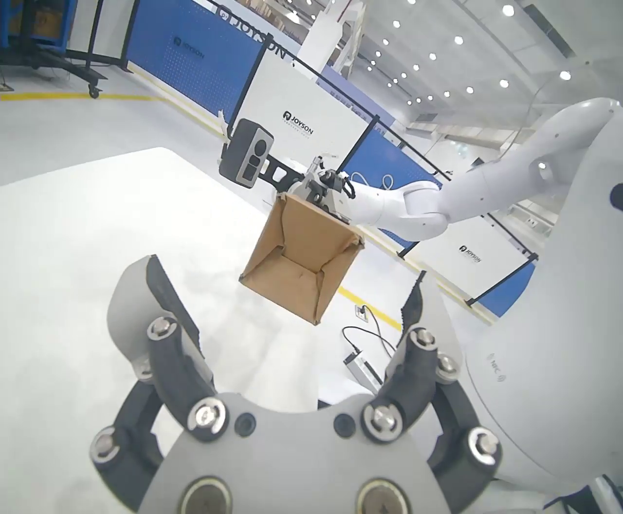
Question: Depth of the carton located at (302, 263) from the viewer?
Answer: about 21 cm

Question: Range to point (453, 115)?
Answer: about 568 cm

Question: Does point (424, 135) or point (110, 31) sit farther from the camera?
Answer: point (424, 135)

Question: What is the distance between the camera and point (522, 108)?
Answer: about 436 cm

Question: how far is the carton located at (302, 263) from point (168, 71) in real life
Answer: about 364 cm

Question: Camera-wise, point (440, 276) or point (257, 279), which is closer?
Answer: point (257, 279)

Question: Give me the direct distance from point (440, 276) to point (424, 135).
Answer: about 449 cm

